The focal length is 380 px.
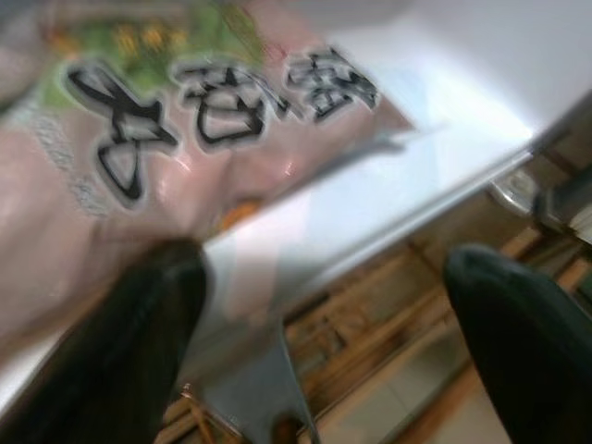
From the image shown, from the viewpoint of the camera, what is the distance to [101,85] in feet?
0.322

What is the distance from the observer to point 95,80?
9.9 centimetres

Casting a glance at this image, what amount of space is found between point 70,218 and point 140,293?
0.025 m

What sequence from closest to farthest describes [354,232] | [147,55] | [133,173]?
[133,173] < [147,55] < [354,232]

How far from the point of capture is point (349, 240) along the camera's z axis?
13.4 cm

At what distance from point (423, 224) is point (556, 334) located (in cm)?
9.5

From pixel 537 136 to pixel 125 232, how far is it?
19.1 cm

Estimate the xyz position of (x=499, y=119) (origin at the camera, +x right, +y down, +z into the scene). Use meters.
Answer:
(0.102, -0.053, 0.188)

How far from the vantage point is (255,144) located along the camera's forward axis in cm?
11.0

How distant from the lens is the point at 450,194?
0.172 metres

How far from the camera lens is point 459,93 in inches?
7.62

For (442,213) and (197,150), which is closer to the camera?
(197,150)

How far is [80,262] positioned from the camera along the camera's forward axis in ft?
0.255

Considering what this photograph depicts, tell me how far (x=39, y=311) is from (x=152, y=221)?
0.029 meters

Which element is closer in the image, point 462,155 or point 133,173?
point 133,173

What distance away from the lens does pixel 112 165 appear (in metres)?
0.087

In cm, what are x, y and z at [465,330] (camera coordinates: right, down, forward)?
(4.0, 2.6, 9.0)

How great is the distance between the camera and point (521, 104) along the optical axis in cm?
18.2

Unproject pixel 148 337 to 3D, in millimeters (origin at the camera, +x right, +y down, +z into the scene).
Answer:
(-27, 20, 67)

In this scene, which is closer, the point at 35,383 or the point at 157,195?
the point at 35,383

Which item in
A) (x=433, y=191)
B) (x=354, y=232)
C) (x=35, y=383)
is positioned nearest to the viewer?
(x=35, y=383)

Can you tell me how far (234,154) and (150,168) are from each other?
2.4 cm

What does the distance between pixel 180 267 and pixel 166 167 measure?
2.9 centimetres
